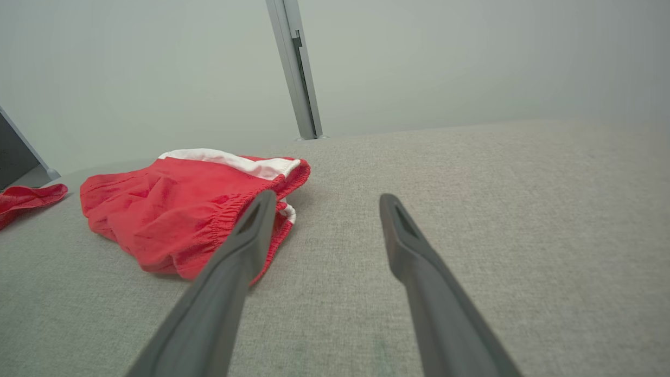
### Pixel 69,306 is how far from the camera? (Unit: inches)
8.3 in

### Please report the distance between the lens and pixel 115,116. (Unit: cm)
75.4 cm

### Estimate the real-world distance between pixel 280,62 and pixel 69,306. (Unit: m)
0.578 m

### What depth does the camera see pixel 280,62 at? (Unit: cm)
61.6 cm

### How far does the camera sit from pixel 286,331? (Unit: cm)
17.1 cm

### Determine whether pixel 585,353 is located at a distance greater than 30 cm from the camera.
no

